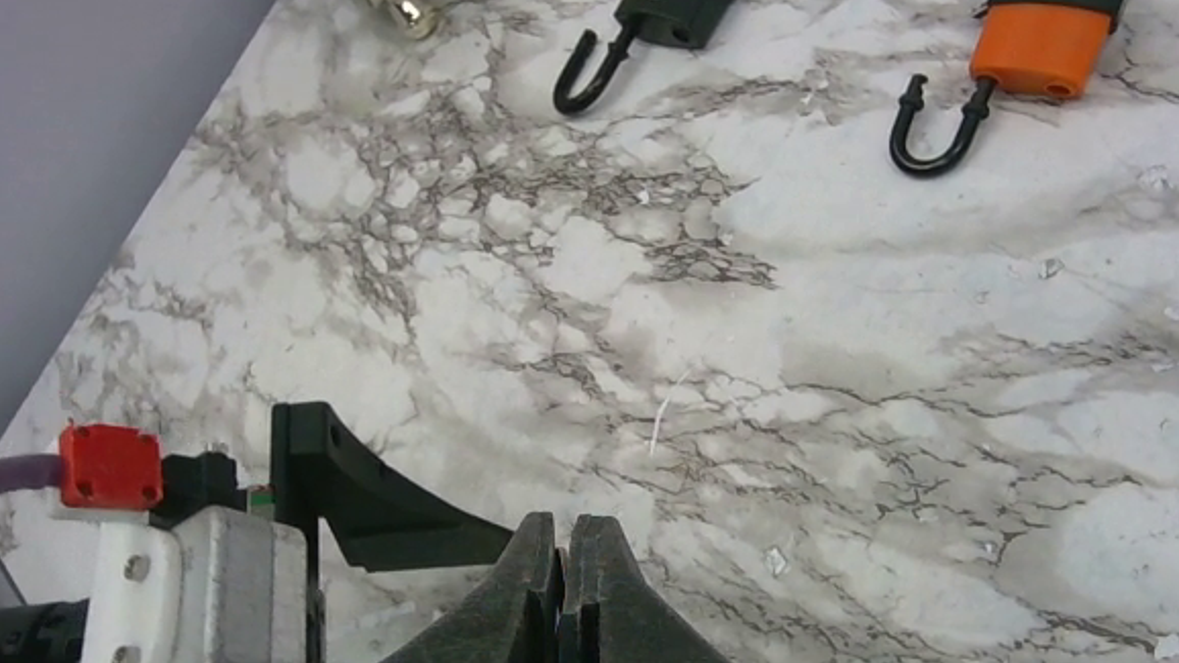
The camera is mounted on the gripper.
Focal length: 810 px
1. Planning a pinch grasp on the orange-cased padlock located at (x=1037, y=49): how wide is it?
0.041 m
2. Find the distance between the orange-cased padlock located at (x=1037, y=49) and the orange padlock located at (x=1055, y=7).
0.016 m
